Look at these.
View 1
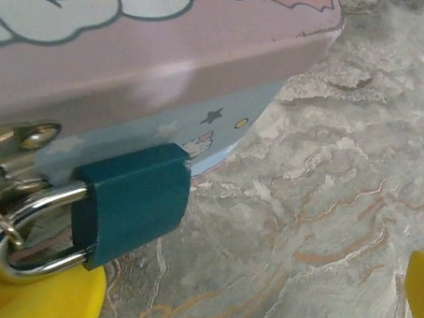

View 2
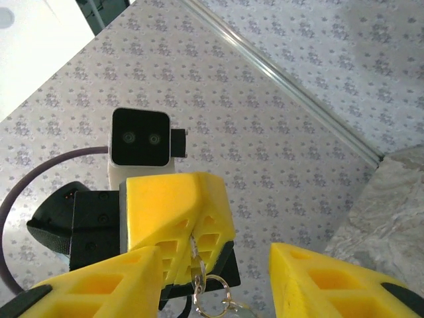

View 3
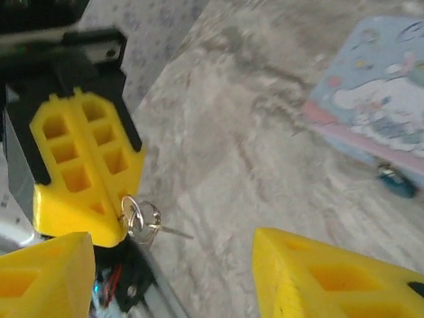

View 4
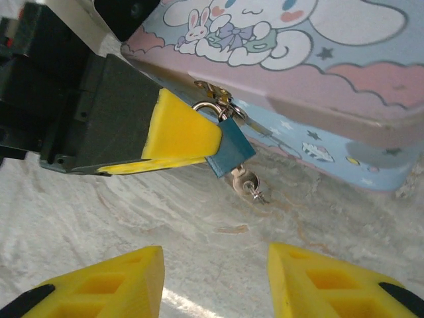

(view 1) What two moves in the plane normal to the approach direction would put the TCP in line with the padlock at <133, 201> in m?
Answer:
Left 0.025 m, then up 0.027 m
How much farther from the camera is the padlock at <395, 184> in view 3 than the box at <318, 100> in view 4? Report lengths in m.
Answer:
0.212 m
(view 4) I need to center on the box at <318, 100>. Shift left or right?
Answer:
Right
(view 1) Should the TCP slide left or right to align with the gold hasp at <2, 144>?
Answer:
Left
